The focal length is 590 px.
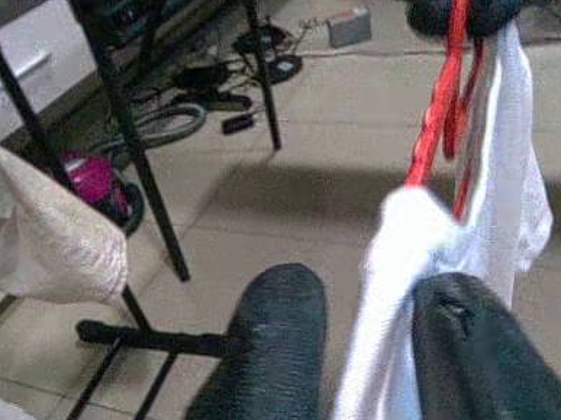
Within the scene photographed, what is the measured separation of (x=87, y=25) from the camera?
40.67 inches

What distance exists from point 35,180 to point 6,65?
0.917 ft

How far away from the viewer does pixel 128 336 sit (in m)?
1.202

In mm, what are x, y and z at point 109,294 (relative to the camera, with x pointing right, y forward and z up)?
(-228, 793, -115)

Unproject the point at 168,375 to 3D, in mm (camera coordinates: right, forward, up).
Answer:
(-216, 1134, -324)

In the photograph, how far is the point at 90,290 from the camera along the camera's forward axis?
77.9 cm

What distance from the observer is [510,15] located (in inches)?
6.23

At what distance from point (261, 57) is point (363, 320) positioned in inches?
60.70

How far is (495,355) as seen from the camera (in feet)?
0.220

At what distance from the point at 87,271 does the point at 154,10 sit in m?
0.559

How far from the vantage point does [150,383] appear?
112.9 centimetres

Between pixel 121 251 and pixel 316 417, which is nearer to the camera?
pixel 316 417

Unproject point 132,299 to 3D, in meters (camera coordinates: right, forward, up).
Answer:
(-0.285, 1.144, -0.175)

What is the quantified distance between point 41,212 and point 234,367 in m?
0.705

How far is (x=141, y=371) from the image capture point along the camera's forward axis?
3.785 ft

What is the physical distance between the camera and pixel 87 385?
1149mm

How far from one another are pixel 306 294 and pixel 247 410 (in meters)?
0.023

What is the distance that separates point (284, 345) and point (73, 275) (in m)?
0.742

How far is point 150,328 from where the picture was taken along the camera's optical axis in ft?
3.927
